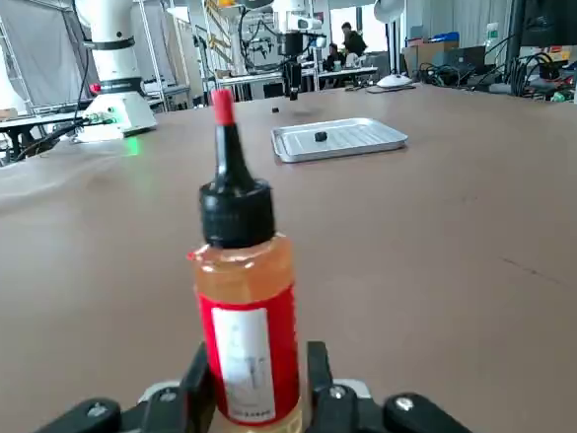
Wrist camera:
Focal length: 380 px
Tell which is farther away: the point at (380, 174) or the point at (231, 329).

The point at (380, 174), I'd say.

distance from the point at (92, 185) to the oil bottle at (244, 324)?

55.3 centimeters or so.

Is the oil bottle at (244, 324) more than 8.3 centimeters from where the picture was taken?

Yes.

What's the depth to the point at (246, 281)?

Around 10.8 centimeters.

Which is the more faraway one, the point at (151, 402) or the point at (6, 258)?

The point at (6, 258), by depth.

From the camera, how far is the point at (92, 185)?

It's roughly 57.8 centimeters from the lens.

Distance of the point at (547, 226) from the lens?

About 28.5 centimeters.

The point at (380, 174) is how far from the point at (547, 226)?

About 20.2 centimeters, straight-line.

